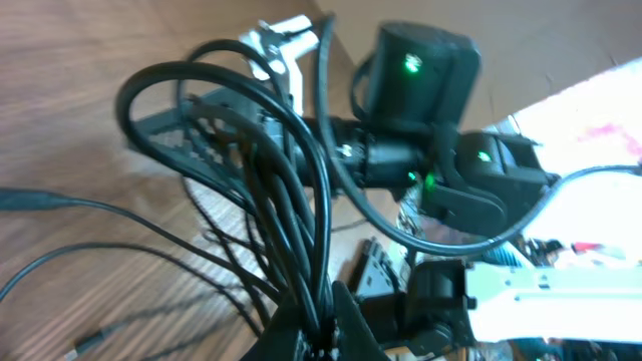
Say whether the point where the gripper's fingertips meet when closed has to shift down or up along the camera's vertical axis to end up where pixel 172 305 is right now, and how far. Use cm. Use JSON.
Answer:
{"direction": "down", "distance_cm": 7.0}

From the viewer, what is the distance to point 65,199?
0.788 feet

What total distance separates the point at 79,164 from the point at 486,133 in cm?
32.2

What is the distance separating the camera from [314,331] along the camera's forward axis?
7.3 centimetres

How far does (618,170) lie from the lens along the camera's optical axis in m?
0.217

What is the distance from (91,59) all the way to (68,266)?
0.187 m

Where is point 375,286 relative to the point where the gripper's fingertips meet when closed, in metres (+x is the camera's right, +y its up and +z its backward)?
(0.078, -0.116, -0.370)

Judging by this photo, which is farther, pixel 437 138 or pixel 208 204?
pixel 208 204

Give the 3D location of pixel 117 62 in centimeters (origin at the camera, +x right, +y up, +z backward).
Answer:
(-19.9, 11.6, -31.4)

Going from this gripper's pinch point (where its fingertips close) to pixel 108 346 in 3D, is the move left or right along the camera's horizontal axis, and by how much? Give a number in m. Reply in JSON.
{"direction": "left", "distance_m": 0.150}

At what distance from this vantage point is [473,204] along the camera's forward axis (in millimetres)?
221

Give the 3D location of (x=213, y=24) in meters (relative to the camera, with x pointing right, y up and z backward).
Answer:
(-0.149, 0.215, -0.443)

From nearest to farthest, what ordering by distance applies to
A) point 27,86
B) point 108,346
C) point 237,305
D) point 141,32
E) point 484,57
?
point 108,346 < point 27,86 < point 237,305 < point 141,32 < point 484,57

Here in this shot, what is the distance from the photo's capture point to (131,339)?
0.240m

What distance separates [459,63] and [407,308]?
24.9 cm

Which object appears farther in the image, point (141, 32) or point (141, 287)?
point (141, 32)

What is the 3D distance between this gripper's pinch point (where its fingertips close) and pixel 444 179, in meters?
0.161

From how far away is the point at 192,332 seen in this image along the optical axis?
275mm

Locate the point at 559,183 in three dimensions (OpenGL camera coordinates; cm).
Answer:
(15.8, -0.1, -21.4)

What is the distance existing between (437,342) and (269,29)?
319 mm

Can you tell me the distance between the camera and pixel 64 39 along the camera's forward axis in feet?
0.930

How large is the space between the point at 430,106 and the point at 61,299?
282 millimetres

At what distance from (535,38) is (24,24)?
78.3 centimetres

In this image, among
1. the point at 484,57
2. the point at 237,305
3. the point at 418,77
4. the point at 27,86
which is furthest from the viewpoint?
the point at 484,57

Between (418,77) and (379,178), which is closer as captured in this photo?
(418,77)

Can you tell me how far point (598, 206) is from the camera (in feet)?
0.749

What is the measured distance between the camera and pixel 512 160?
0.232 metres
